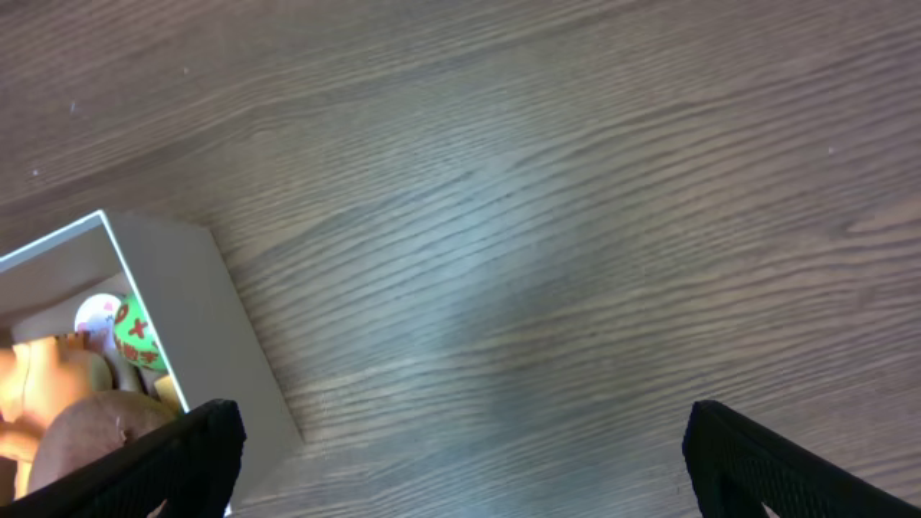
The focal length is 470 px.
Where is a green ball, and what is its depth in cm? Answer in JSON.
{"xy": [133, 335], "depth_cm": 29.6}
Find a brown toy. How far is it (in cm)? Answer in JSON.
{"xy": [52, 373], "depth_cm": 30.3}
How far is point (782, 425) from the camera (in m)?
0.331
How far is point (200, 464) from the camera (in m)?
0.082
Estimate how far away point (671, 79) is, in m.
0.344
